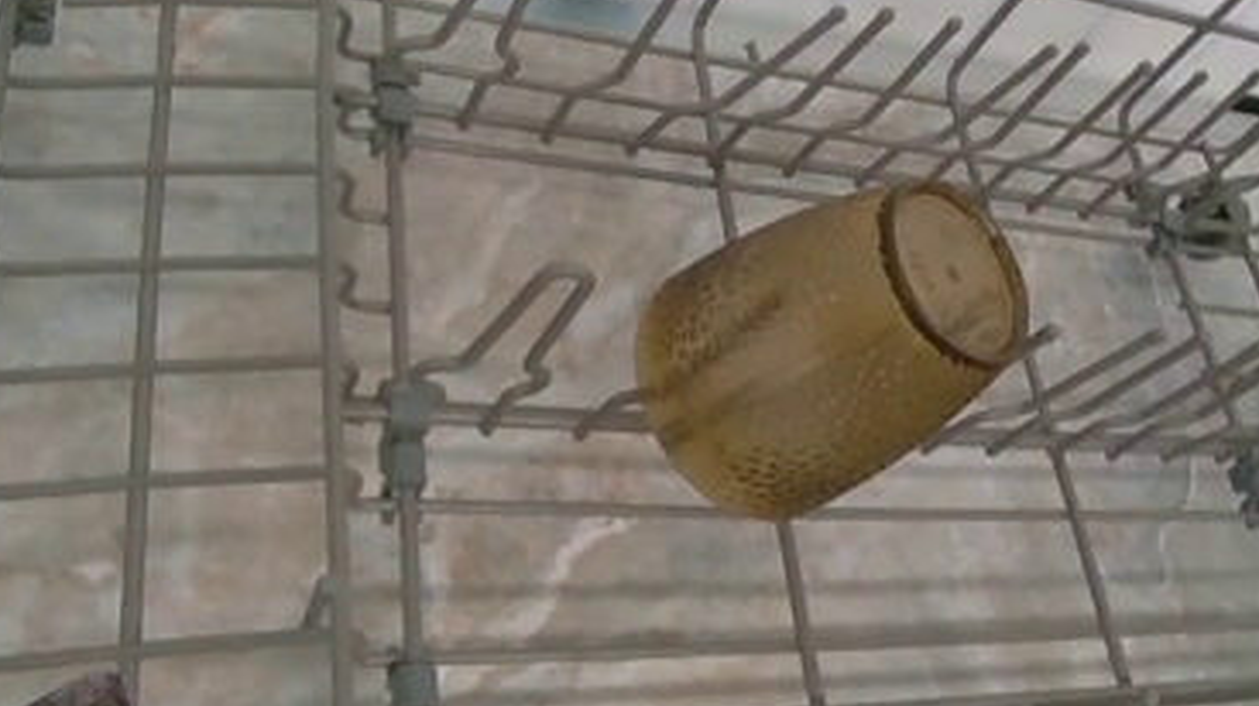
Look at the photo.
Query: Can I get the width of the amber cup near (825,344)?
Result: 6.3cm
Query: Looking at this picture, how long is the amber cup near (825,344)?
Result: 9.9cm
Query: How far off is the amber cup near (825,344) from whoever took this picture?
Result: 30.7cm
